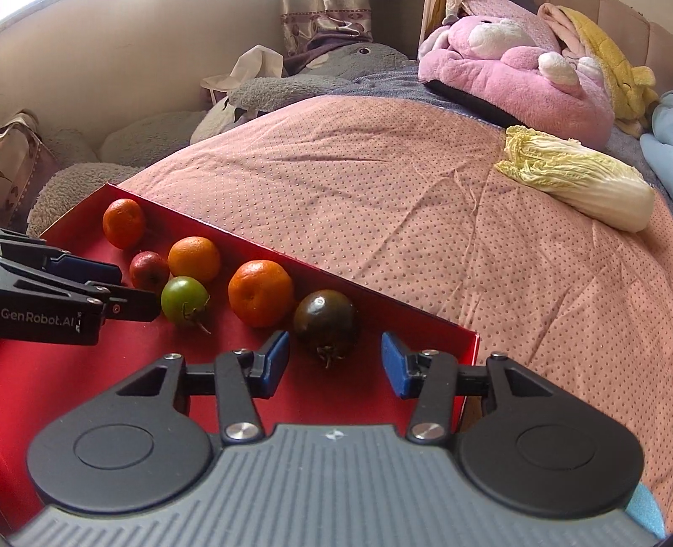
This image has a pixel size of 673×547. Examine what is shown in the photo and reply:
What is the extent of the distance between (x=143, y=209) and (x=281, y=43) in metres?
1.39

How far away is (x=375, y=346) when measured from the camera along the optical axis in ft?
0.58

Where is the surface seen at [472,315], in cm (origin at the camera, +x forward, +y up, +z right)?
(19.5, -3.5, 9.1)

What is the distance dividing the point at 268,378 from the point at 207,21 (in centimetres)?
137.6

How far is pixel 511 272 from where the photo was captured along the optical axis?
0.720 ft

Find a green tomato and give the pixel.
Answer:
(183, 300)

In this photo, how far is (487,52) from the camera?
0.39m

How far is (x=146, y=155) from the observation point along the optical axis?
78.2 cm

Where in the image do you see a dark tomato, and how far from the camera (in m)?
(326, 322), 0.155 m

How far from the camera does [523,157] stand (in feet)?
1.00

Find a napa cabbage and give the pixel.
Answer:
(581, 189)

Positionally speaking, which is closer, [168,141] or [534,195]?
[534,195]

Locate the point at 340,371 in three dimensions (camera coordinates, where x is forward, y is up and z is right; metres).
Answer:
(0.167, -0.060, 0.003)

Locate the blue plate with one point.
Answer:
(644, 511)

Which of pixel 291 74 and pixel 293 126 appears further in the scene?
pixel 291 74

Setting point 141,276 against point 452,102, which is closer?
point 141,276

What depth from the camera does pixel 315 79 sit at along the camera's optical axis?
2.652ft

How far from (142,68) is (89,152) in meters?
0.41

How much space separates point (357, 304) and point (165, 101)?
122.3 centimetres

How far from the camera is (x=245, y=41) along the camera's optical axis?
1078mm

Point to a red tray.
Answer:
(51,379)

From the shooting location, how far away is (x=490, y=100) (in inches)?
14.91
